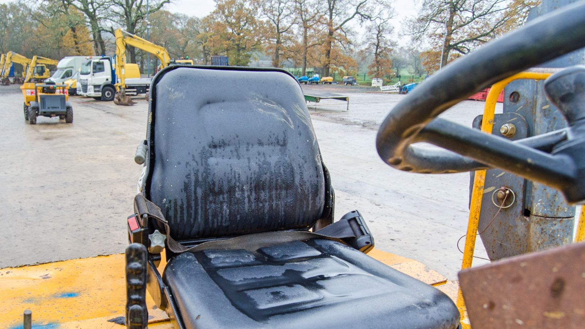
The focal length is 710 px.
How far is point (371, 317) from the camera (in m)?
1.151
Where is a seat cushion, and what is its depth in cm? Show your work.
Location: (300, 310)
Endpoints: (178, 306), (459, 316)
Apparent span = sqrt((459 - 178)^2 + (316 - 306)^2) = 281 px
True span: about 46.8 cm
Distance = focal length * true span / apparent span = 710 * 46.8 / 281 = 118.2 cm
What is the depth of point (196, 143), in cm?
146.7
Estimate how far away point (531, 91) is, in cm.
133.4
